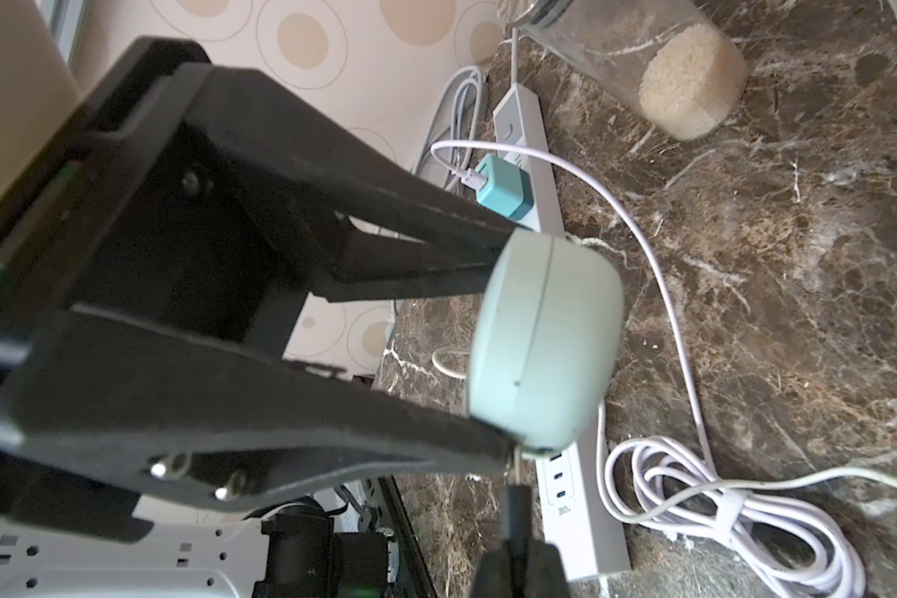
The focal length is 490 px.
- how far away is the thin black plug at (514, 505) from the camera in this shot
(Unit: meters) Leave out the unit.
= 0.094
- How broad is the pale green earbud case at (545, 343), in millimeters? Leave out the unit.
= 26
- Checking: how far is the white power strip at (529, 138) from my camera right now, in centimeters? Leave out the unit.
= 47.8
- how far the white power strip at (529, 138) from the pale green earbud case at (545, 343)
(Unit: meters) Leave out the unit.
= 0.416
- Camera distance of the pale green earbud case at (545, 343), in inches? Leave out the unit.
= 3.5
